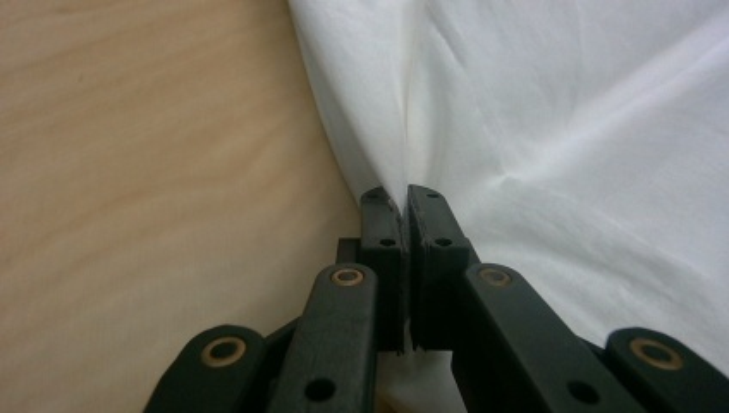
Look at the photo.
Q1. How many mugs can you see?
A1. There are no mugs in view.

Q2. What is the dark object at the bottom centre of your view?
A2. It is my black gripper, with its two jaws close together.

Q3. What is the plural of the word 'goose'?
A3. The plural of 'goose' is 'geese'.

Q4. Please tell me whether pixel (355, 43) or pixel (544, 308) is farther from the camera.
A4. Pixel (355, 43).

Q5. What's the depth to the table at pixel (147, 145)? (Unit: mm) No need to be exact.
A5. 126 mm.

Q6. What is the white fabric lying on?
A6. A light wooden surface

